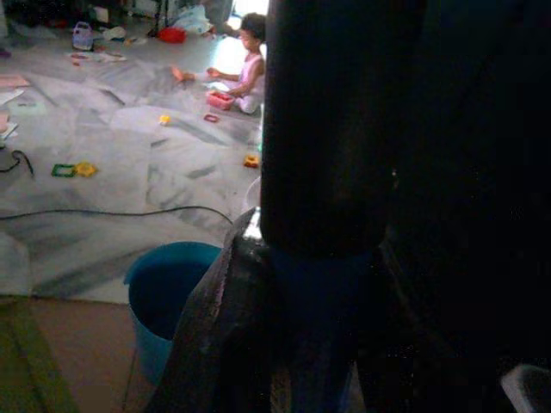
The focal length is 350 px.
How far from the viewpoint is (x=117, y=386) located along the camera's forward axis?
0.773 meters

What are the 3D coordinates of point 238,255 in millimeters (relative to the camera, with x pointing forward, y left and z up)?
(65, 7, -10)

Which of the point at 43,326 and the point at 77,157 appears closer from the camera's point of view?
the point at 43,326

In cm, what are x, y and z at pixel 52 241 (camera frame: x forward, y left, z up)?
(98.3, 62.9, -10.6)

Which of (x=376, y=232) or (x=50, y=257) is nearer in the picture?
(x=376, y=232)

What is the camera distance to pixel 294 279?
6.5cm

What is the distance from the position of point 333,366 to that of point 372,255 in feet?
0.091

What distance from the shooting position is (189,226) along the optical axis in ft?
3.834

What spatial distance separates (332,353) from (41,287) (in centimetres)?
101.7

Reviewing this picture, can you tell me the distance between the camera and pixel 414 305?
61 mm

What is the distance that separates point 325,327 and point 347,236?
2.1cm

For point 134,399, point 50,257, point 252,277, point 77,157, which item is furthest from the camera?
point 77,157

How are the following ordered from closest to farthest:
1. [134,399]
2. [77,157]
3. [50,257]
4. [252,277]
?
[252,277], [134,399], [50,257], [77,157]

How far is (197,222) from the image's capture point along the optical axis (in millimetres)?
1193

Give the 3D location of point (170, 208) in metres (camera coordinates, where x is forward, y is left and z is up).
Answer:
(1.212, 0.368, -0.018)

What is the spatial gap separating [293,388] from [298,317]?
1.9 cm

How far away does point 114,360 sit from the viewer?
80.6 centimetres

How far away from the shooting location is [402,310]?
0.061 metres

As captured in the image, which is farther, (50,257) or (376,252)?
(50,257)

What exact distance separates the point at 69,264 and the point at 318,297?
1.052m

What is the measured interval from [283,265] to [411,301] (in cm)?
2.3

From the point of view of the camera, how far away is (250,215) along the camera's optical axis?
0.254 feet

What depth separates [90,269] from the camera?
0.947 m
